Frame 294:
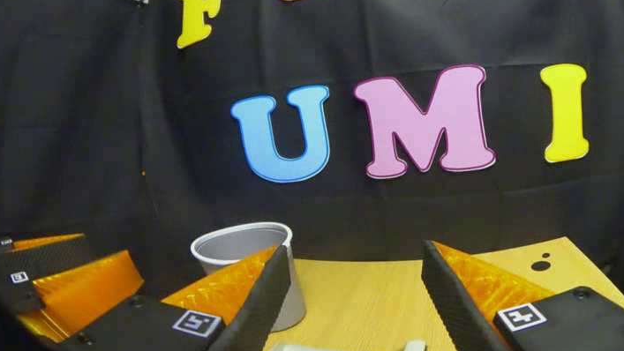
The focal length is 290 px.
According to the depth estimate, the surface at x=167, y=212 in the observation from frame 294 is 76.9 cm from the camera.
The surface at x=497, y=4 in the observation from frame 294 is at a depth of 38.6 cm.
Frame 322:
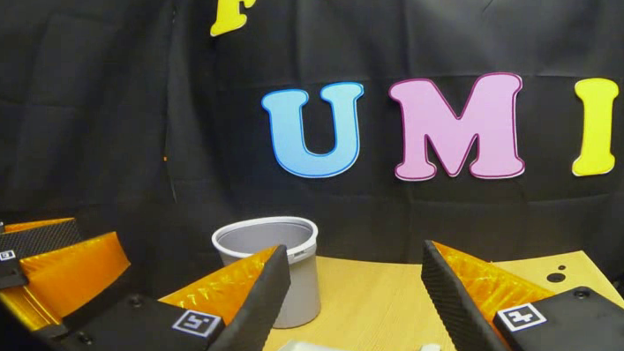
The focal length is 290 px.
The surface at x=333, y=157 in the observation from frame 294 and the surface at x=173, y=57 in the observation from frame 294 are 57.2 cm apart.
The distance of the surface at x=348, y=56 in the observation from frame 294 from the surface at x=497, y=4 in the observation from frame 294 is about 35.7 cm.
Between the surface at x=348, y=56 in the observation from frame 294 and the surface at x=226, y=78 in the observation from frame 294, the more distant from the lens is the surface at x=226, y=78 in the observation from frame 294.
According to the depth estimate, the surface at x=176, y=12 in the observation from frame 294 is 64.5 cm from the camera.
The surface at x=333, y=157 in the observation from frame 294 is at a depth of 62.8 cm.
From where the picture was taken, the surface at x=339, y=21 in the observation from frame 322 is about 54.3 cm away.
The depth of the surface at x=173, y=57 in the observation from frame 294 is 69.4 cm.
